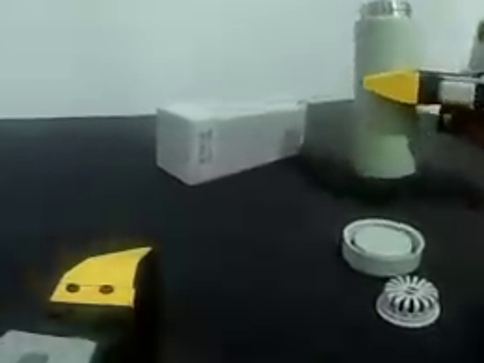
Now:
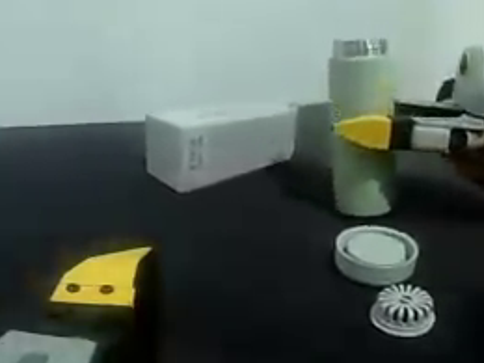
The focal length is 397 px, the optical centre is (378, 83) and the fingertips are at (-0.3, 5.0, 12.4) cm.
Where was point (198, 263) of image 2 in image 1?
[201, 260]
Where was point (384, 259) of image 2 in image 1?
[391, 251]
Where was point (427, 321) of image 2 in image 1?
[432, 311]
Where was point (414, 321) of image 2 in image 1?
[419, 311]
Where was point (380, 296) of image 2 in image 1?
[386, 287]
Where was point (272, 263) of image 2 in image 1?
[282, 254]
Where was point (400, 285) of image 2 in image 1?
[406, 277]
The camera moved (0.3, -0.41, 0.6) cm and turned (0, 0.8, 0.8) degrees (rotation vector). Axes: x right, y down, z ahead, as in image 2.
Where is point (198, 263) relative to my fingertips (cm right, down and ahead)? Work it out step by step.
Same point in image 1: (201, 260)
Lens distortion: too large to triangulate
Depth by eye ≈ 24.2 cm
Right of the camera ≈ -12.9 cm
Down from the camera ≈ 12.9 cm
Offset = (right, down, depth) - fingertips = (-12.9, 12.9, 24.2) - (-0.3, 5.0, 12.4) = (-12.6, 7.9, 11.8) cm
Would the fingertips close on that exact spot? no
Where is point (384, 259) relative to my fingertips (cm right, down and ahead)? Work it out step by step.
Same point in image 1: (391, 251)
Lens distortion: too large to triangulate
Depth by eye ≈ 26.8 cm
Right of the camera ≈ 0.4 cm
Down from the camera ≈ 12.8 cm
Offset = (right, down, depth) - fingertips = (0.4, 12.8, 26.8) - (-0.3, 5.0, 12.4) = (0.7, 7.8, 14.4) cm
Would the fingertips close on that exact spot? no
